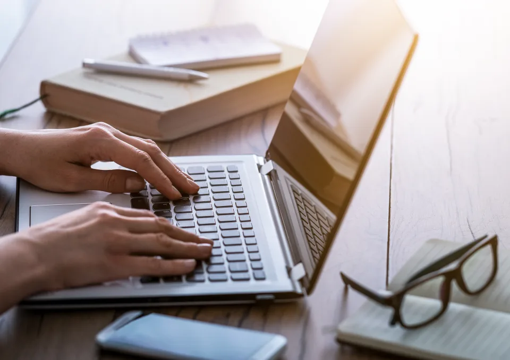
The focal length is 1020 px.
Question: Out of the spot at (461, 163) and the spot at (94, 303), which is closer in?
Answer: The spot at (94, 303)

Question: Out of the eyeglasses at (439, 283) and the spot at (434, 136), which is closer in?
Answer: The eyeglasses at (439, 283)

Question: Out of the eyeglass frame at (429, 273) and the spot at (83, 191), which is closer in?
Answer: The eyeglass frame at (429, 273)

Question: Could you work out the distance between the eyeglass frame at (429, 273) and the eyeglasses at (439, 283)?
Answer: Approx. 34 mm

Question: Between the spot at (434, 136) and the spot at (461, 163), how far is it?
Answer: Approx. 80 mm

